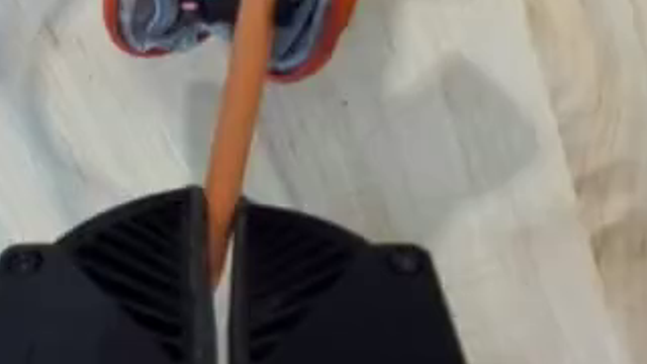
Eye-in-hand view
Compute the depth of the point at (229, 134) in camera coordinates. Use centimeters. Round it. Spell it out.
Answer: Nineteen centimetres.
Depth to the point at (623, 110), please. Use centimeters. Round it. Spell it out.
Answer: Thirty-eight centimetres.
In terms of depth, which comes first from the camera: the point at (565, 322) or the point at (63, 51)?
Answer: The point at (63, 51).
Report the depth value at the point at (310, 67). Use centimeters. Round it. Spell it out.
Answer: Twenty-seven centimetres.
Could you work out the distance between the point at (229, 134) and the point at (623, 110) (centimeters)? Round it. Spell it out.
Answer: Twenty-five centimetres.
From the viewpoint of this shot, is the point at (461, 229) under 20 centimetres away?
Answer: Nope.
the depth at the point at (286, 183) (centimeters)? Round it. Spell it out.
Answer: Thirty-eight centimetres.
